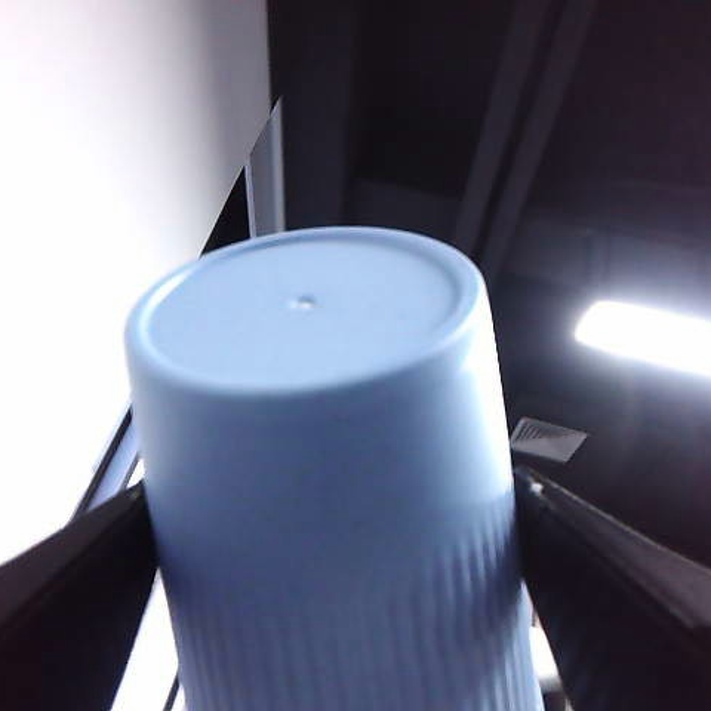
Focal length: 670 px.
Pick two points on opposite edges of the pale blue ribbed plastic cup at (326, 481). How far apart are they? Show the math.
Actual span ≈ 5.9 cm
Opposite edges: (146, 504), (509, 459)
Apparent span = √((509 - 146)² + (504 - 459)²) = 366 px
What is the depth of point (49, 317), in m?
1.18
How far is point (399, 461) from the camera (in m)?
0.09
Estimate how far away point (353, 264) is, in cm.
11.1
